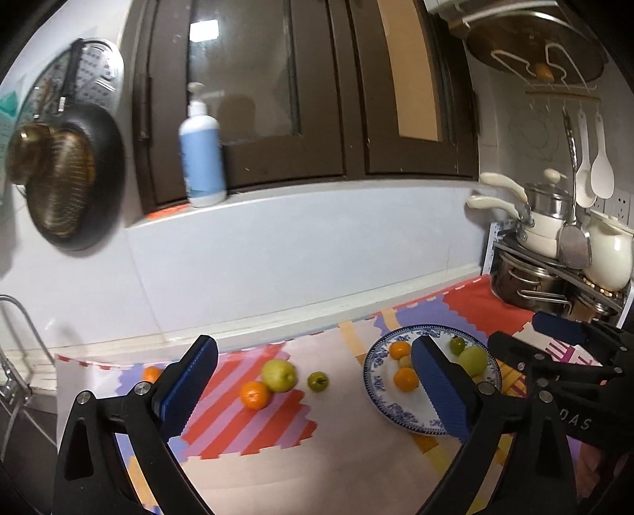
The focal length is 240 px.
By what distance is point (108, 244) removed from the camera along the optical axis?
0.268 m

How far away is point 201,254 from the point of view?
1.067 ft

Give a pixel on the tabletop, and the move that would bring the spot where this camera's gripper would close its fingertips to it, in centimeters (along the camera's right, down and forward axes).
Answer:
(317, 467), offset (0.3, 18.5, 7.4)

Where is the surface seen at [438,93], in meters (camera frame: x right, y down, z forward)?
(0.292, -0.414, 0.405)

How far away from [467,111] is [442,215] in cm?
31.7

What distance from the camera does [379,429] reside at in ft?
0.801

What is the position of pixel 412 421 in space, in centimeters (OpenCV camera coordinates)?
(11.8, 18.4, 23.6)

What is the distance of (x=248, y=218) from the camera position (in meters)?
0.327

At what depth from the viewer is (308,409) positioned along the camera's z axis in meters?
0.284

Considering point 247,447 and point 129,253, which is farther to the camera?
point 129,253

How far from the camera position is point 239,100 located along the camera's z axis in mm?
321

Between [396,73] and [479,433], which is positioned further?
[396,73]

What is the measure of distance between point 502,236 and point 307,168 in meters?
0.479

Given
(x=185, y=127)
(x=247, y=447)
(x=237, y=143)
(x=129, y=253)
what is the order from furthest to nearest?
(x=237, y=143) > (x=129, y=253) > (x=185, y=127) > (x=247, y=447)

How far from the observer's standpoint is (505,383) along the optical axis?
0.254 m

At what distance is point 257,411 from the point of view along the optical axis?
28.1 cm

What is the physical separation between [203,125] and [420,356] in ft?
1.138

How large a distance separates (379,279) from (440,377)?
1.213 feet
